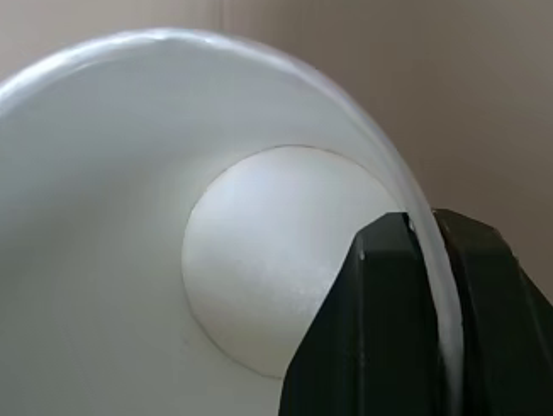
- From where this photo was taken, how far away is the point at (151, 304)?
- The depth is 13.2 cm.
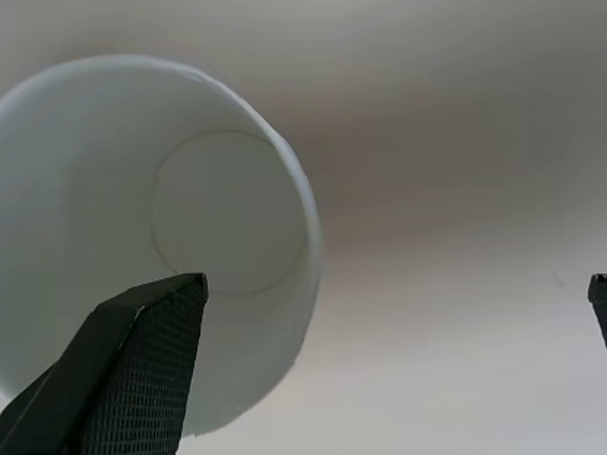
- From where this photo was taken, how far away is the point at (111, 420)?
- The depth is 6.6 cm.
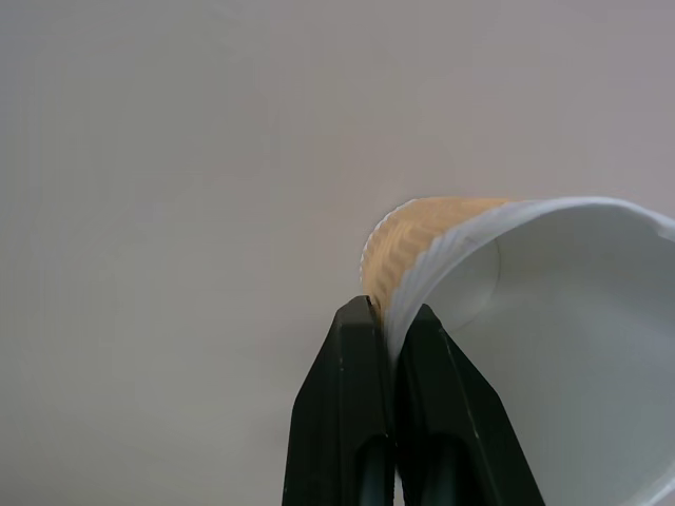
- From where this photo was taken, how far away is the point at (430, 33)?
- The depth is 15.0 cm.
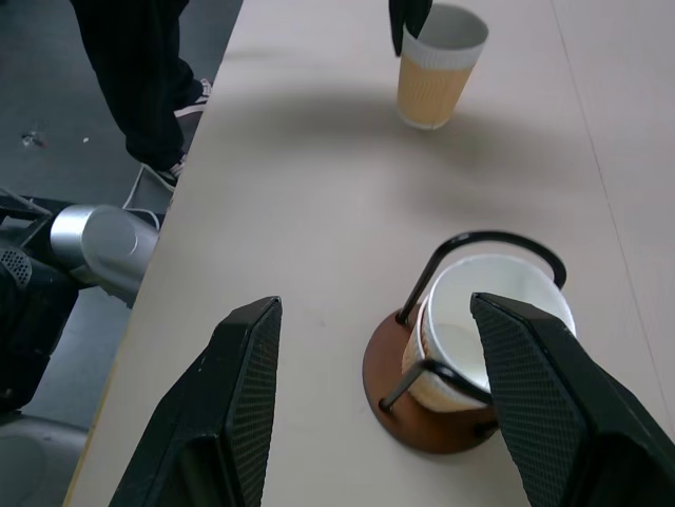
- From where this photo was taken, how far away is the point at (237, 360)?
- The depth is 7.2 cm.
